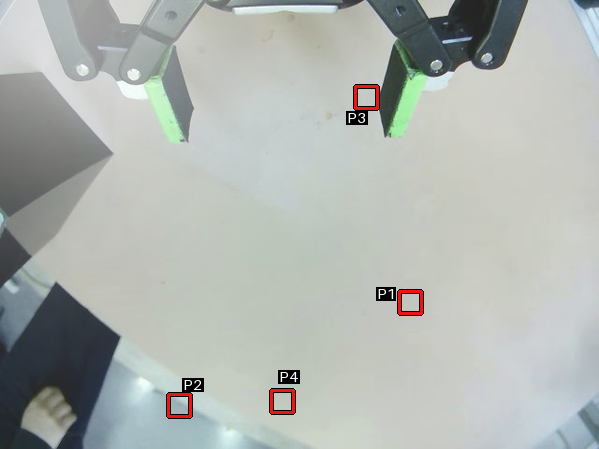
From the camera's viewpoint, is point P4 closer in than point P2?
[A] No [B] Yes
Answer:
B
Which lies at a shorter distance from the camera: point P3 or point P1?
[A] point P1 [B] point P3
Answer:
B
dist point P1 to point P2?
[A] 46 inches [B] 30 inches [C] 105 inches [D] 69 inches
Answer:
D
